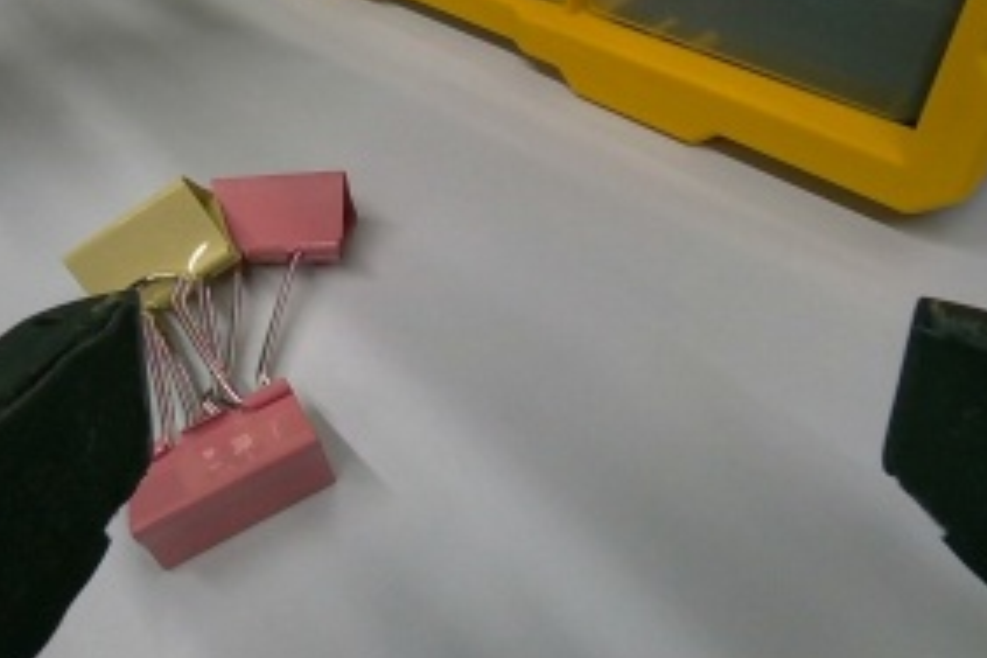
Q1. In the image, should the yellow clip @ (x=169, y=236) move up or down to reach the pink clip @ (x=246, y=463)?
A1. down

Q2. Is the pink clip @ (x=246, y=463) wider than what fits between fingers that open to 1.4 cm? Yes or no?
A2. Yes.

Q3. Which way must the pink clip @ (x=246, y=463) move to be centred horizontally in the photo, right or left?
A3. right

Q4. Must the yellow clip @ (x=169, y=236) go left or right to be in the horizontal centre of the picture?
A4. right

